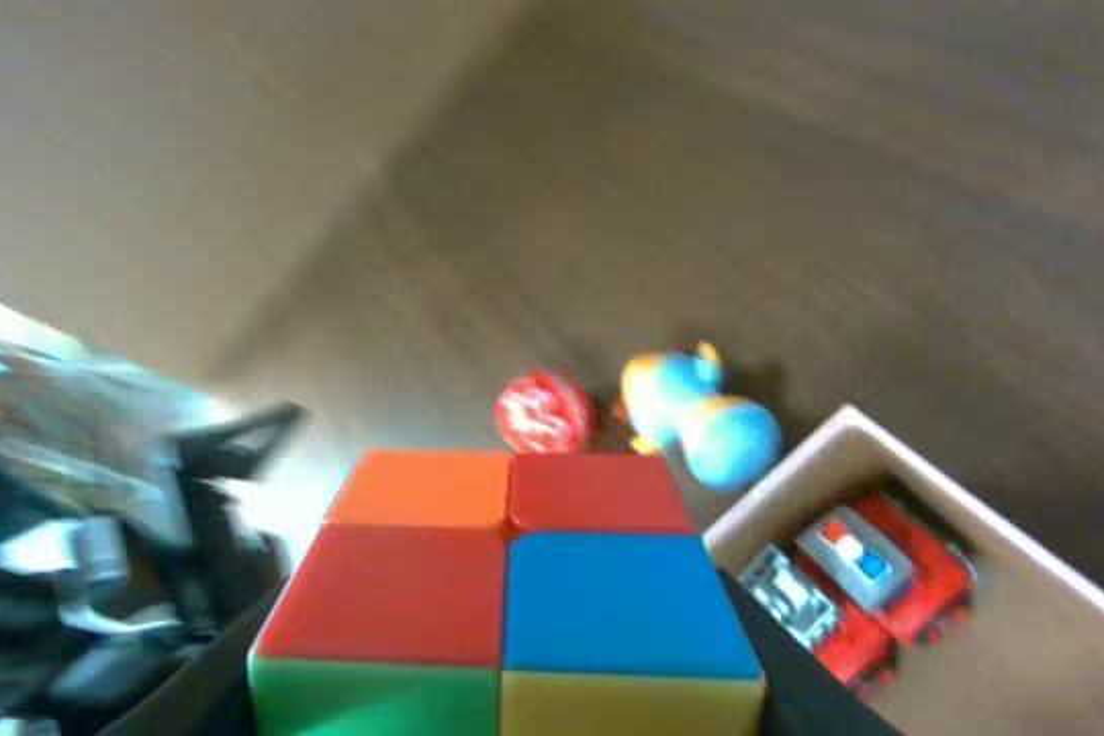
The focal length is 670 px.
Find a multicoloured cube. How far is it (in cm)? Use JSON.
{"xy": [501, 606], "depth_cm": 7.2}
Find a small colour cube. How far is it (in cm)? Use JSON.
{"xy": [575, 491], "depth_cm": 9.4}
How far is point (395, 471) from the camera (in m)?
0.098
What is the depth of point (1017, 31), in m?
0.408
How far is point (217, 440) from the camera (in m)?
0.387
